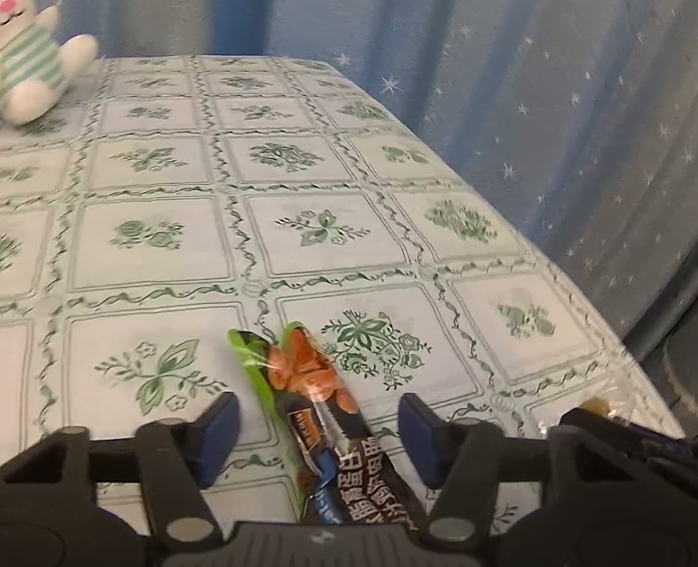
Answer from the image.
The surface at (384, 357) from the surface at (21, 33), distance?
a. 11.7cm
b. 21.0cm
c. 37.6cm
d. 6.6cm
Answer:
c
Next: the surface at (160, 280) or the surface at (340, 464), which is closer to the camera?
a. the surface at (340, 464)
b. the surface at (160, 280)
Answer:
a
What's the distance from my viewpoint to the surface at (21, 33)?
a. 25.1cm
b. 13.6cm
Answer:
a
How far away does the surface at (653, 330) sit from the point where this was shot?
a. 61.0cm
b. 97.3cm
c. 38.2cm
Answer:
b
